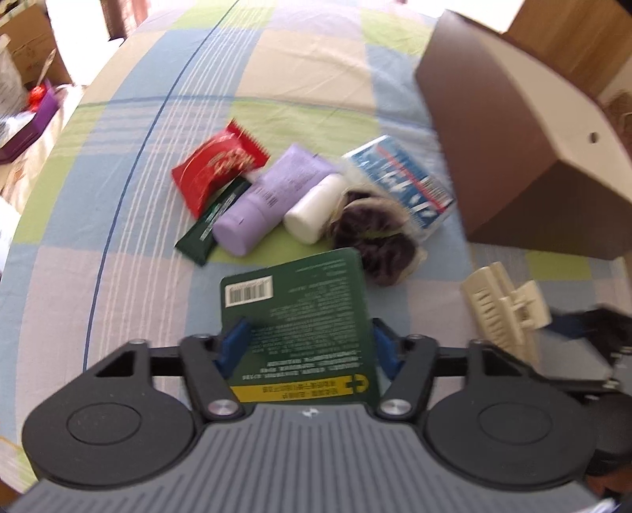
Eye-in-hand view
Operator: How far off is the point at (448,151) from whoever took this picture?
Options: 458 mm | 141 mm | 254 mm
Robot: 254 mm
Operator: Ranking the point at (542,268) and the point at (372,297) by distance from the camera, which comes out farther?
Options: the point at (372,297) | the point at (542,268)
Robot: the point at (542,268)
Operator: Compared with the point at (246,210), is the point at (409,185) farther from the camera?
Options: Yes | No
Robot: Yes
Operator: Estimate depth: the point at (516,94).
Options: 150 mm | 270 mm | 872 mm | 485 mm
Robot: 150 mm
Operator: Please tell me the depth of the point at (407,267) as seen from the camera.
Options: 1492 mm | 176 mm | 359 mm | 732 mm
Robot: 176 mm
